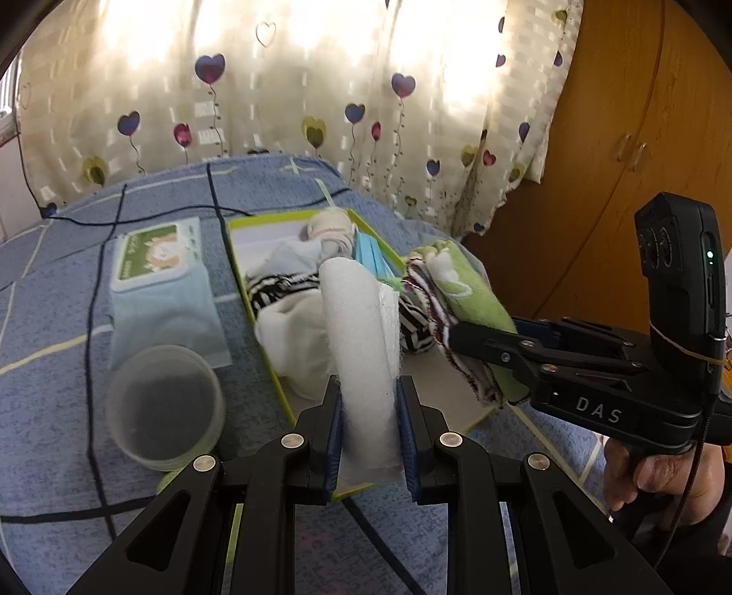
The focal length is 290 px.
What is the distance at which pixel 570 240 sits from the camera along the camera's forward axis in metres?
0.718

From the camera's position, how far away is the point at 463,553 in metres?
0.037

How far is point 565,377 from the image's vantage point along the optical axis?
90mm

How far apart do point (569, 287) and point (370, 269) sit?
2.621ft

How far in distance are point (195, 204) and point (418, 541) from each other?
0.462 m

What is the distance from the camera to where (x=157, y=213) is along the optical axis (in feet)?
1.072

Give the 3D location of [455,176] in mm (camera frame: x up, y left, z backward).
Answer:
(359, -264, -782)

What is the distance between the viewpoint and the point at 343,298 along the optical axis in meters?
0.123

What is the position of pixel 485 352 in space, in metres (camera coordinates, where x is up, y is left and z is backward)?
(-0.028, -0.063, -0.142)

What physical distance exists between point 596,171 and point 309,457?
949mm

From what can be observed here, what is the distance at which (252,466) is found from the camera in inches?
2.46

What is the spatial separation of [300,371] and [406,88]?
68.4 centimetres

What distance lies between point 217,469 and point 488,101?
91.4 centimetres

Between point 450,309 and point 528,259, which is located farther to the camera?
point 528,259

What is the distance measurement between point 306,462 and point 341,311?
63 mm

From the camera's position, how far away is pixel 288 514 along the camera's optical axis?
5.2 cm

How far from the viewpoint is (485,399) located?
16.0 centimetres

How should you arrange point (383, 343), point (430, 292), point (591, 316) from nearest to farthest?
point (383, 343) → point (430, 292) → point (591, 316)

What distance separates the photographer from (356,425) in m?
0.096

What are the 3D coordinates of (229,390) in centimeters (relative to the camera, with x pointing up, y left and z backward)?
(-6.6, 9.8, -18.5)

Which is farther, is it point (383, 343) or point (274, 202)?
point (274, 202)

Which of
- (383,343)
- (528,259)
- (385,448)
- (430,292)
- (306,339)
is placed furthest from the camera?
(528,259)

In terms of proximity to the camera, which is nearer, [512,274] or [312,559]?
[312,559]
